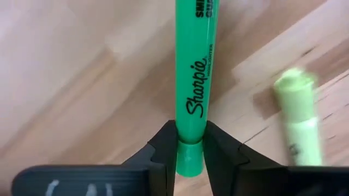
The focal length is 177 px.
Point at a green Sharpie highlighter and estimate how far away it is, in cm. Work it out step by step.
Position in the image: (192, 81)
Edges: (176, 88), (210, 88)
Apparent size = 210 − 176 = 34 px
Actual size ≈ 1.7 cm
Depth = focal length × actual size ÷ apparent size = 177 × 1.7 ÷ 34 = 8.8 cm
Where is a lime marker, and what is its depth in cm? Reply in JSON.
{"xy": [298, 120], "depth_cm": 10.5}
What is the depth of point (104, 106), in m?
0.116
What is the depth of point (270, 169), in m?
0.043
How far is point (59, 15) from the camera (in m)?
0.095
